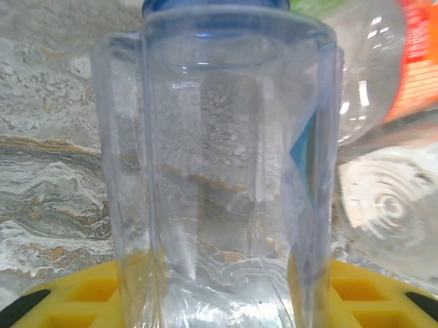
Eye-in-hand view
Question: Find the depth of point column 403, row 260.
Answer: About 163 mm.

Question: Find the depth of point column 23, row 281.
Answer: About 115 mm.

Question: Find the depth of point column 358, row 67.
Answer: About 97 mm.

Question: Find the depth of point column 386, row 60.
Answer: About 98 mm.

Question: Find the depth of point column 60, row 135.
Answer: About 118 mm.

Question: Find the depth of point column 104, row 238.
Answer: About 123 mm.

